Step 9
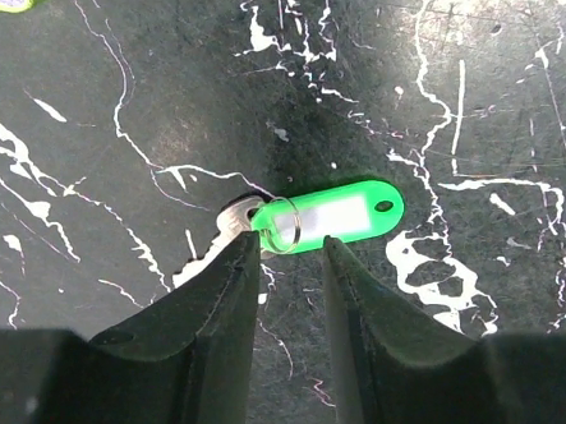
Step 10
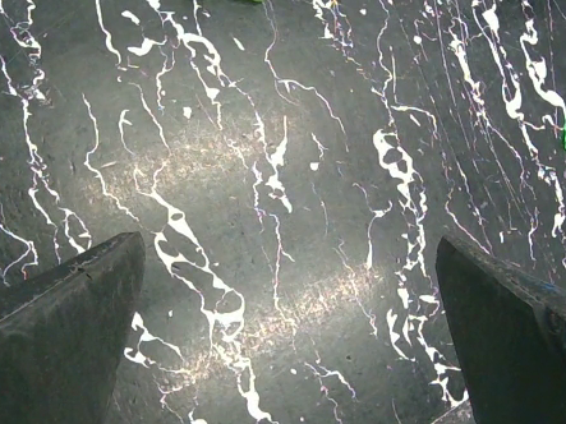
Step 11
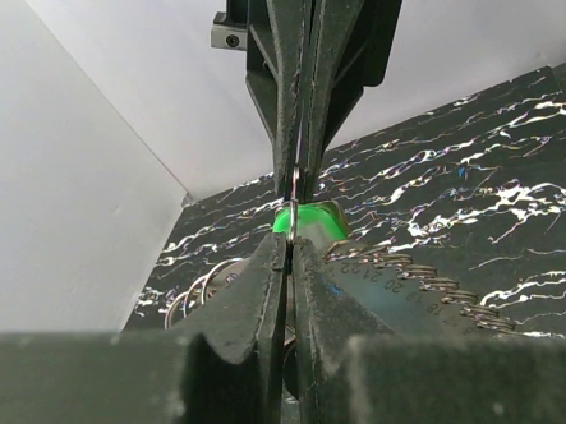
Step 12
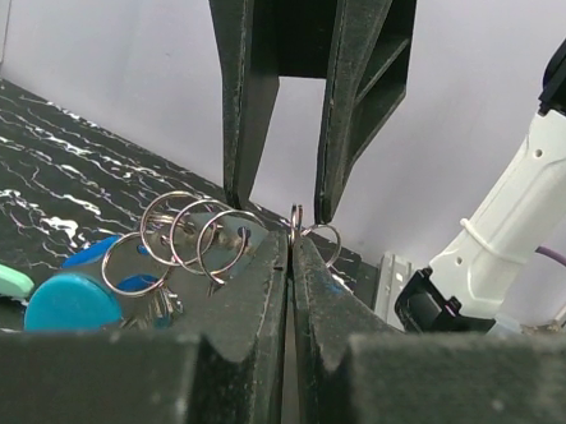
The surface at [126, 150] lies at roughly 78.9 centimetres from the camera.
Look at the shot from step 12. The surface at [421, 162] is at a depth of 74.5 centimetres.
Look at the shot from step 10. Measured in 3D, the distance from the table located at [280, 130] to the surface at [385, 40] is 11.4 centimetres.
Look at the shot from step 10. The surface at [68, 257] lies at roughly 28.4 centimetres from the camera.
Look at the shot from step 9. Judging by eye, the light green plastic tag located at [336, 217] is 15.8 centimetres from the camera.
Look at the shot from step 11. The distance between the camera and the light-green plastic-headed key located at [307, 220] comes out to 16.0 centimetres.
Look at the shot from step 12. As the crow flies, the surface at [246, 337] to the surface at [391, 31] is 14.1 centimetres.
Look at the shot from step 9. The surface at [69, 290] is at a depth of 19.5 centimetres.
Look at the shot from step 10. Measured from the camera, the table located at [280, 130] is 33.3 centimetres away.
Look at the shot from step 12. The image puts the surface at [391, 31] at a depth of 17.9 centimetres.
